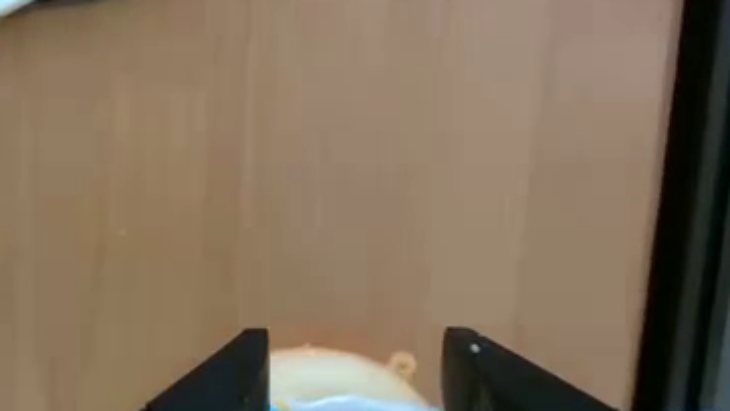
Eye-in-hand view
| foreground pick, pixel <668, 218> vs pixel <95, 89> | pixel <95, 89> |
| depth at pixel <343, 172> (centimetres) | 18 |
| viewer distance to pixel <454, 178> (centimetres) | 19 |
